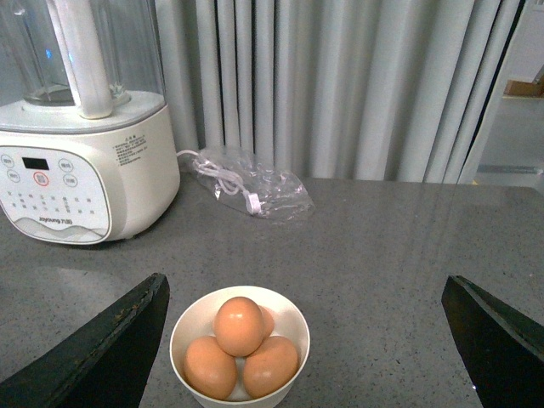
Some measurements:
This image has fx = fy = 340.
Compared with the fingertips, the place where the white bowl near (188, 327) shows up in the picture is lower.
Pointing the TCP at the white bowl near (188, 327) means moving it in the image down.
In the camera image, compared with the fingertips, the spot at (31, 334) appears lower.
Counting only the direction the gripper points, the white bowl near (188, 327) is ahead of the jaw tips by 134 millimeters.
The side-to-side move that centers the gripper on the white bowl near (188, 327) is 85 millimeters left.
